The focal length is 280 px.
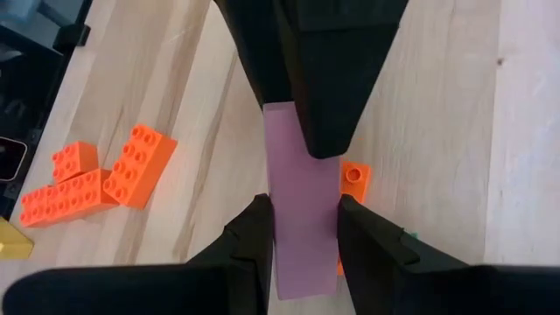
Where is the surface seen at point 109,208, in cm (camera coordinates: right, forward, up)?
(-15.2, 25.0, -4.4)

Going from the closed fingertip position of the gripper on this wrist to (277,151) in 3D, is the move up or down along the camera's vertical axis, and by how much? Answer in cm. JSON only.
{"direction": "up", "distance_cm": 2.1}

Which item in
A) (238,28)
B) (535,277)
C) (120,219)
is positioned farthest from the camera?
(120,219)

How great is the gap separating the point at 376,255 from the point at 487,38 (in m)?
0.181

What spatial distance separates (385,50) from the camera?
69mm

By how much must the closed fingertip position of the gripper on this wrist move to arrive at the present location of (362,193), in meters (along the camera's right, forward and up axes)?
(0.036, 0.052, -0.001)

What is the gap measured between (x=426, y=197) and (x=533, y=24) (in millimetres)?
123

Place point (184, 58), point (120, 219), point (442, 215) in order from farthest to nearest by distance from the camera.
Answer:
point (184, 58) > point (120, 219) > point (442, 215)

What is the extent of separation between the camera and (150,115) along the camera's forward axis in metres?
0.263

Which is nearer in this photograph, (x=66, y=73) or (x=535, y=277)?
(x=535, y=277)

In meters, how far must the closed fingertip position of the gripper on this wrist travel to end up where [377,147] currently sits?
0.095

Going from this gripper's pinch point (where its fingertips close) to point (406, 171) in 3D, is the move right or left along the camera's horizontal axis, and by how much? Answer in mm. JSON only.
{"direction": "right", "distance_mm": 67}

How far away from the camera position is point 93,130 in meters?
0.286

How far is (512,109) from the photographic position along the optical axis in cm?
16.2

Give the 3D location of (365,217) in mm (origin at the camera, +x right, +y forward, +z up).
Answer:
(26, 86, -18)

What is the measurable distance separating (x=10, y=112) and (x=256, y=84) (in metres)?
0.343

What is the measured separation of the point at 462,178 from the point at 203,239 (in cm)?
17.7

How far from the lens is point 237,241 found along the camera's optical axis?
0.224 ft

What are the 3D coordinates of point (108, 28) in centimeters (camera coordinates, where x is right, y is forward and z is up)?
(-19.6, 32.0, 14.9)

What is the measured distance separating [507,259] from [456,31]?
5.56 inches

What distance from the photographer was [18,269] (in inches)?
10.77

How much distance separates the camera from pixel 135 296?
3.4cm

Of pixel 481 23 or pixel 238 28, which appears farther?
pixel 481 23

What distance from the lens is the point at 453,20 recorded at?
0.187 m

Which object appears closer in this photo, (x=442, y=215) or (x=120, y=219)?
(x=442, y=215)

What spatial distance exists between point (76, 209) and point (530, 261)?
317 millimetres

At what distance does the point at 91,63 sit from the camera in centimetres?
31.5
